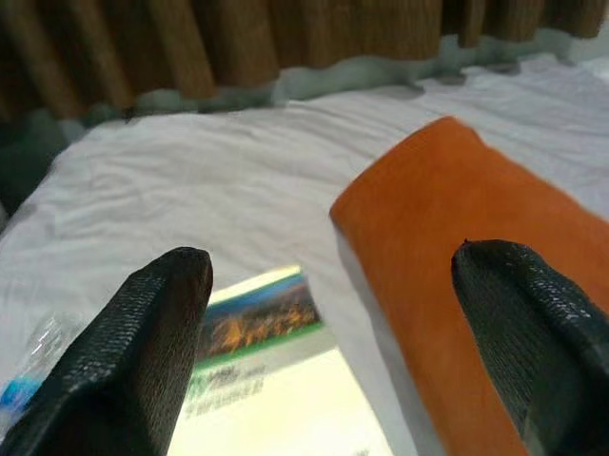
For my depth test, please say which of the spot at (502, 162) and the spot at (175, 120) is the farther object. spot at (175, 120)
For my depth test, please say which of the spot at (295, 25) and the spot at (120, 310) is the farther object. spot at (295, 25)
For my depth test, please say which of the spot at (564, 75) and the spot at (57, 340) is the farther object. spot at (564, 75)
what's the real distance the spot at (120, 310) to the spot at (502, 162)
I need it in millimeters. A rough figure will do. 435
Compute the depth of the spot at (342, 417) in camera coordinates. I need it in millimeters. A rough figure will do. 358
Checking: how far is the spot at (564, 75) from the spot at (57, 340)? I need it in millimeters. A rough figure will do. 1142
